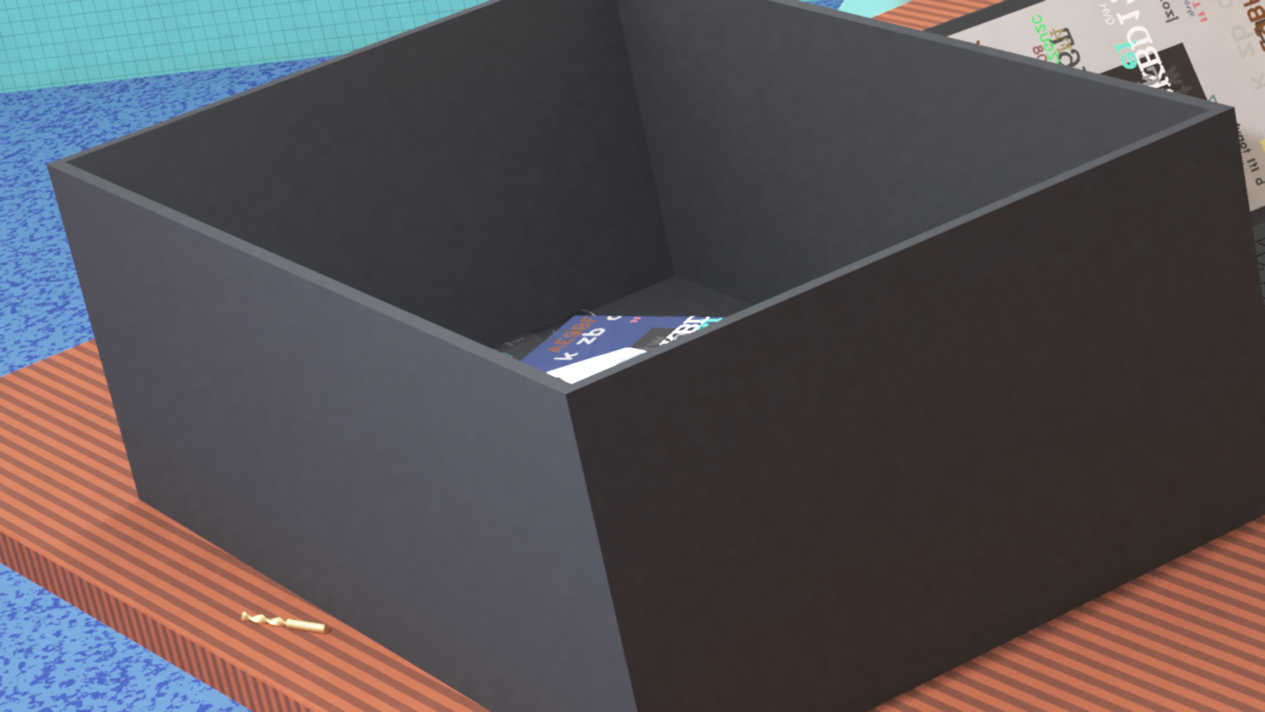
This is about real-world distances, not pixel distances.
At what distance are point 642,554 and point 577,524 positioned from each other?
0.109ft

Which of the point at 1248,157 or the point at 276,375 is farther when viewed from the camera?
the point at 1248,157

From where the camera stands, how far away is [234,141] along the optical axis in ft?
7.27

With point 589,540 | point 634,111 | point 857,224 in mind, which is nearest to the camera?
point 589,540

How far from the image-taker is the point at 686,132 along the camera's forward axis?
232.2cm

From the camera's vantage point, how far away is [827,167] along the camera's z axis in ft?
7.18

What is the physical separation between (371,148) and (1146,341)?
0.60 meters

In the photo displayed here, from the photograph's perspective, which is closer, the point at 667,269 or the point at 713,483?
the point at 713,483

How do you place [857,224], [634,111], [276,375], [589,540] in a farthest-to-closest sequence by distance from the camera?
[634,111] > [857,224] > [276,375] > [589,540]

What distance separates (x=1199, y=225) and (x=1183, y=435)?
109 millimetres

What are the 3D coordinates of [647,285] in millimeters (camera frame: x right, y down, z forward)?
(10, -46, 2396)

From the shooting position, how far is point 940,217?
82.74 inches

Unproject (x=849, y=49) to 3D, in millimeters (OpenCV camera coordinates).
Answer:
(125, -176, 2119)

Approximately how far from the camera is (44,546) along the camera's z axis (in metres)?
2.21

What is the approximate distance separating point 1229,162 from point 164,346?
2.061ft

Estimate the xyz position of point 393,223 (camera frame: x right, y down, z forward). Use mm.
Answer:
(-148, -82, 2286)

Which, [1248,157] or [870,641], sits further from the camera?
[1248,157]

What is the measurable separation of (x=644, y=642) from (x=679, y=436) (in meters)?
0.10

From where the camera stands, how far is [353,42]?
17.548ft

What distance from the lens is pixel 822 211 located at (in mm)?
2213

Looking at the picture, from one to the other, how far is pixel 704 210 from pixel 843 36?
0.819 ft

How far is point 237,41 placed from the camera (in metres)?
5.40

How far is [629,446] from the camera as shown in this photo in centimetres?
169.4
